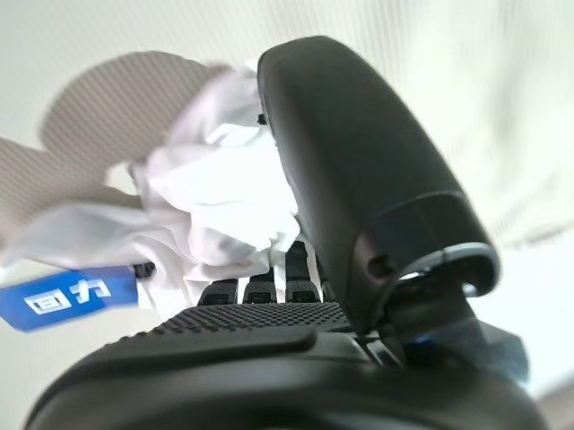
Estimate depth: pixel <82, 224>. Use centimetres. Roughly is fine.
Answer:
17 centimetres
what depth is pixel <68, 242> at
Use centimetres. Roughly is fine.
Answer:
17 centimetres
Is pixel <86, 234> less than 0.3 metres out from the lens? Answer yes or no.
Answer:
yes
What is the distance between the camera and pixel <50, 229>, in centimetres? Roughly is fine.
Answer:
17 centimetres
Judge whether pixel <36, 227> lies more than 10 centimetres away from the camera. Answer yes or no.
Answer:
yes
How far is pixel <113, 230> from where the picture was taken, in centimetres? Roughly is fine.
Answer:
17 centimetres
